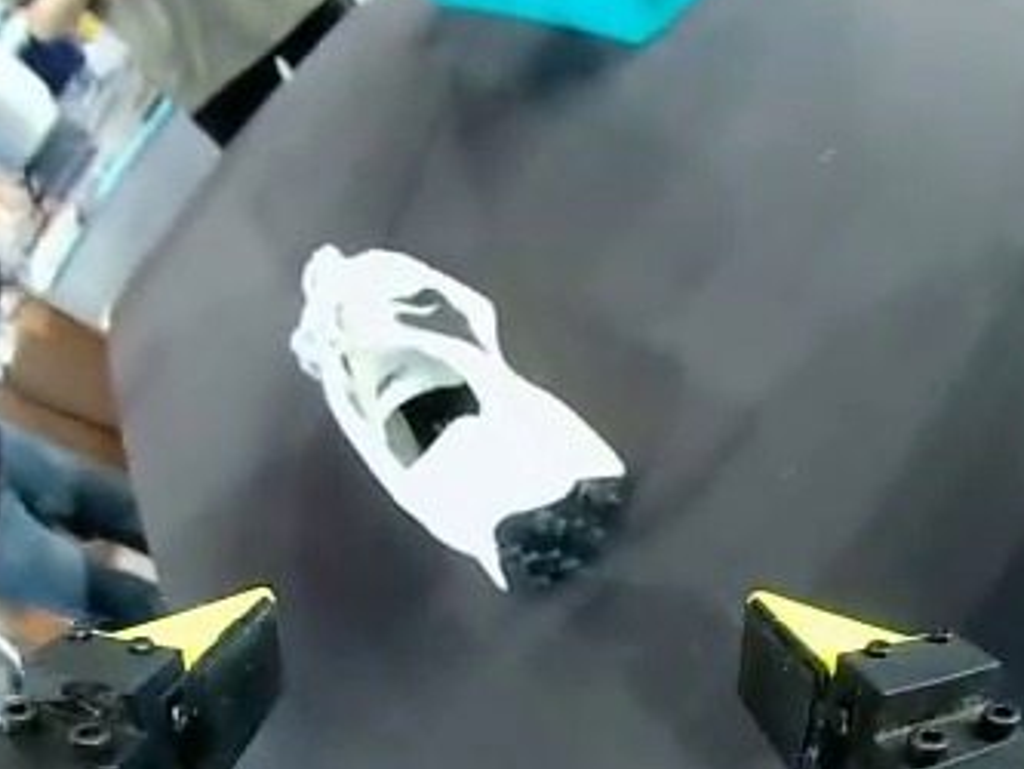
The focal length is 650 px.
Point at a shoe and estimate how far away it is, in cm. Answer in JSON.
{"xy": [505, 475], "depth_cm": 26.8}
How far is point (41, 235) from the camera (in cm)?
146.6
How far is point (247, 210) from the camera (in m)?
0.73
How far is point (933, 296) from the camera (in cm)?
28.5
